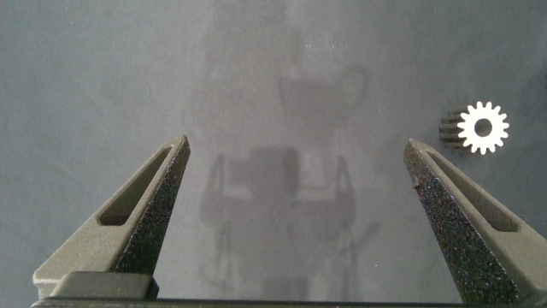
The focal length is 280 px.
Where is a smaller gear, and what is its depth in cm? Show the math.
Position in the image: (473, 128)
Opposite edges: (474, 108), (474, 152)
Size in the image = 152 - 108 = 44 px
Physical size ≈ 3.6 cm
Distance = focal length * physical size / size in the image = 280 * 3.6 / 44 = 22.9 cm
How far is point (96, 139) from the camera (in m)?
0.241
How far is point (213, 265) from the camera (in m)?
0.247
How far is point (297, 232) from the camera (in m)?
0.247
